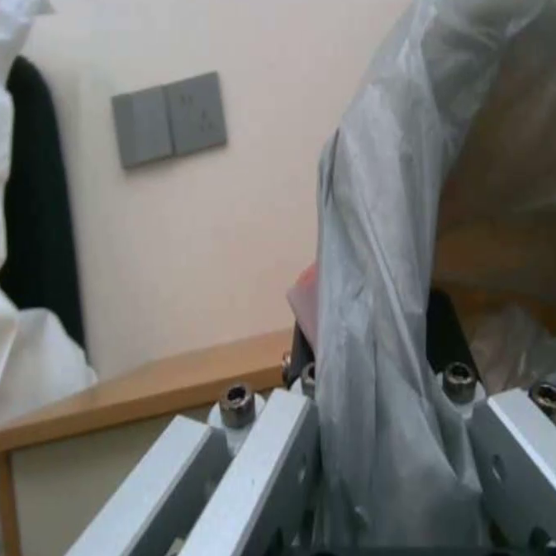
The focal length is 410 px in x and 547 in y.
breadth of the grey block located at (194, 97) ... 3 inches.
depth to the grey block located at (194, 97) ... 25 inches.
